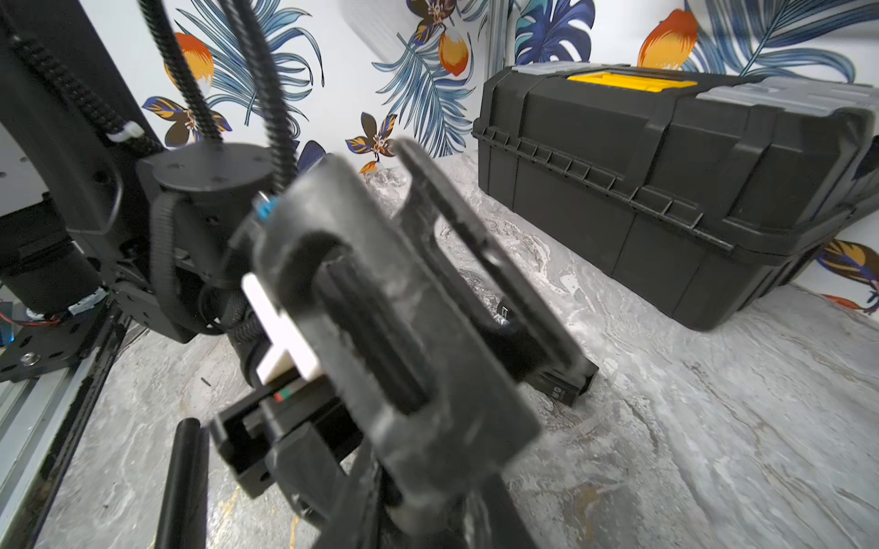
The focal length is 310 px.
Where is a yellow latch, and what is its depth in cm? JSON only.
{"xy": [632, 83], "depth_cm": 34.3}
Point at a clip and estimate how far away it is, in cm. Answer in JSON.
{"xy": [566, 386], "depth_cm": 24.8}
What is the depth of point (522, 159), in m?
0.447
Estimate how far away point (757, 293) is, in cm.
31.5
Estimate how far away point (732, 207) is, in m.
0.244
